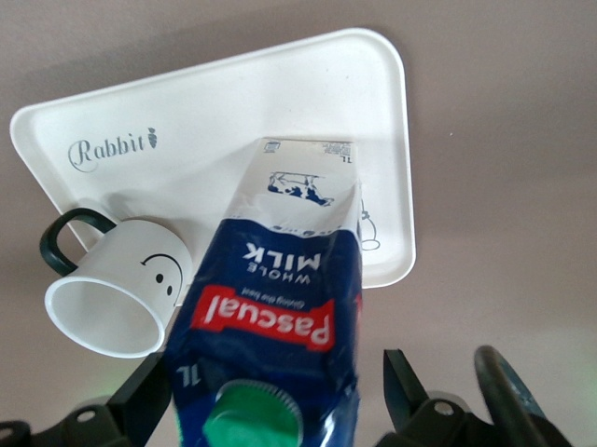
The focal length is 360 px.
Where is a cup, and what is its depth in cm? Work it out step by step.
Pixel: (110, 303)
Edges: (97, 351), (124, 220)
Size in the image = sqrt((124 - 97)**2 + (351 - 220)**2) = 134 px
Physical size ~ 11.4 cm
Depth = focal length * physical size / size in the image = 360 * 11.4 / 134 = 30.6 cm
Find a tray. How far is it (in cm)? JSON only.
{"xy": [156, 148], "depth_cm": 28.9}
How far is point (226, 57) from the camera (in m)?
0.251
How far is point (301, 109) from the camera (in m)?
0.262
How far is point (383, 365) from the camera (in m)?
0.149
